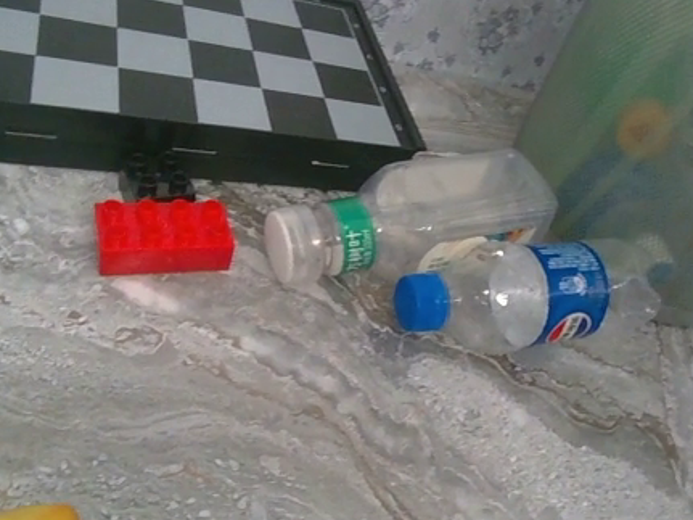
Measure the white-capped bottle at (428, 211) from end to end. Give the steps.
True span ≈ 16.7 cm
Edges: (267, 255), (545, 180)
Span in pixels = √((545 - 267)² + (255 - 180)²) = 288 px
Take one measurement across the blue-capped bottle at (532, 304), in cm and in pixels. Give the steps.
True span ≈ 5.3 cm
Edges: (531, 245), (534, 343)
Span in pixels = √((534 - 531)² + (343 - 245)²) = 98 px
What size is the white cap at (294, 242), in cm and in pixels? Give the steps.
True span ≈ 4.0 cm
Edges: (288, 206), (302, 284)
Span in pixels = √((302 - 288)² + (284 - 206)²) = 79 px
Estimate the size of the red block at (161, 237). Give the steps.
True span ≈ 6.3 cm
Edges: (97, 237), (232, 237)
Span in pixels = 232 - 97 = 135 px
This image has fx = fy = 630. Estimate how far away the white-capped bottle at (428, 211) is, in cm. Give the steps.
Depth = focal length × true span / span in pixels = 630 × 16.7 / 288 = 36.5 cm
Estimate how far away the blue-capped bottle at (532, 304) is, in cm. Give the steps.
Depth = focal length × true span / span in pixels = 630 × 5.3 / 98 = 34.1 cm
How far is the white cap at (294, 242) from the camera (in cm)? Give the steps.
Depth = focal length × true span / span in pixels = 630 × 4.0 / 79 = 31.9 cm
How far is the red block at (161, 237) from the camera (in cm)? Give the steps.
Depth = focal length × true span / span in pixels = 630 × 6.3 / 135 = 29.4 cm
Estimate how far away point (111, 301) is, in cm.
29.6
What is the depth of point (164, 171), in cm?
33.8
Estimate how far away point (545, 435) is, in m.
0.34
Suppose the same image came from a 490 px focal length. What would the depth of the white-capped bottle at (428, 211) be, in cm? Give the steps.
Depth = focal length × true span / span in pixels = 490 × 16.7 / 288 = 28.4 cm
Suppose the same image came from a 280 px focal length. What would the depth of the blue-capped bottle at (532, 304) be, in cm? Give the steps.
Depth = focal length × true span / span in pixels = 280 × 5.3 / 98 = 15.1 cm
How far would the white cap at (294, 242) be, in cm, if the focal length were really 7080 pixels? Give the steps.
Depth = focal length × true span / span in pixels = 7080 × 4.0 / 79 = 358.5 cm
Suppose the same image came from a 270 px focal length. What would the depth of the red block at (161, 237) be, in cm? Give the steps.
Depth = focal length × true span / span in pixels = 270 × 6.3 / 135 = 12.6 cm
